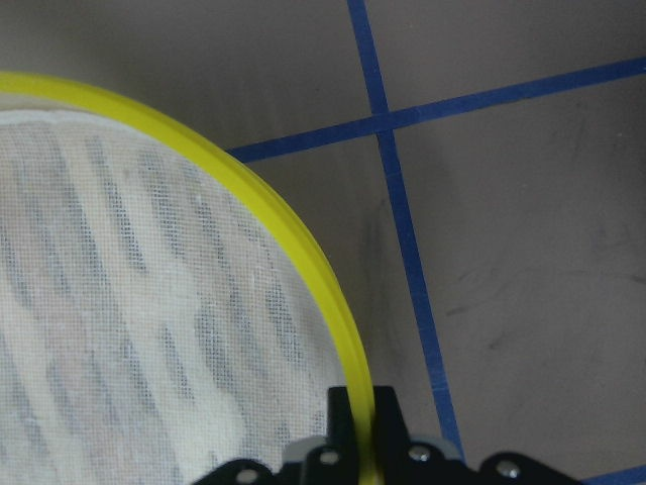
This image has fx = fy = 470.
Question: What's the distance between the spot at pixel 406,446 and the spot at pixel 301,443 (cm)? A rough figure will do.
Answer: 3 cm

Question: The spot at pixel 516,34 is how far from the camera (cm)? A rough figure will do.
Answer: 28 cm

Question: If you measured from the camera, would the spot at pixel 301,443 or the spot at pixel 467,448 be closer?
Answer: the spot at pixel 301,443

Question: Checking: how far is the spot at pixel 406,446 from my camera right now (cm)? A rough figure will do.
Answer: 12 cm

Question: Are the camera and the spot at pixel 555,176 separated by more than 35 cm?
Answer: no

